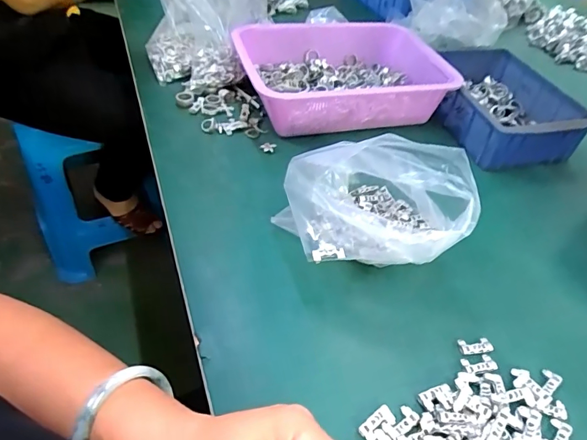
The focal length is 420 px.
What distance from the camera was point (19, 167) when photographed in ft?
5.189

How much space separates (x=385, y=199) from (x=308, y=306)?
0.175 metres

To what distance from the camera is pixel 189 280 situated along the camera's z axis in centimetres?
42.2

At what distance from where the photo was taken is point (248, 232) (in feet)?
1.536

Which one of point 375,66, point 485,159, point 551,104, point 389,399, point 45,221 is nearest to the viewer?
point 389,399

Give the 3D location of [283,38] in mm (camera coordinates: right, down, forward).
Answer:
(-14, -282, 675)

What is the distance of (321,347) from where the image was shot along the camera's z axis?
36.5cm

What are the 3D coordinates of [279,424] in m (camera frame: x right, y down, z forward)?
(-0.007, 0.102, 0.205)

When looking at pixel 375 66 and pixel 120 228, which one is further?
pixel 120 228

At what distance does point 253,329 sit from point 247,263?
0.079m

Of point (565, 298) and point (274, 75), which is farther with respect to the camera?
point (274, 75)

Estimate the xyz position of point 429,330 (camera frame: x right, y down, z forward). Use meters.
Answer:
(0.130, 0.106, 0.386)

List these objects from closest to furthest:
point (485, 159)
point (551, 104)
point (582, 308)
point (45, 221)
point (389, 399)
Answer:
point (389, 399), point (582, 308), point (485, 159), point (551, 104), point (45, 221)

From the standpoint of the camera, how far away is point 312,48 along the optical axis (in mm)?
695

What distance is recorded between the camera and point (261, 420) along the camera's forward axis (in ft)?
0.684

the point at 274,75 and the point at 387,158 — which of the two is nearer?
the point at 387,158

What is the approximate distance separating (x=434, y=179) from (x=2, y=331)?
36.0cm

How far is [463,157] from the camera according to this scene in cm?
35.6

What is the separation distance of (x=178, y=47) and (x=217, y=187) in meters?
0.297

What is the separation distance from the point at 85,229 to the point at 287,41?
80.4 centimetres

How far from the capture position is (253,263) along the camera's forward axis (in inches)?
17.08

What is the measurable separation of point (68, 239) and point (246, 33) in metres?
0.840

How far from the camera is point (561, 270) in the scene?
452 mm
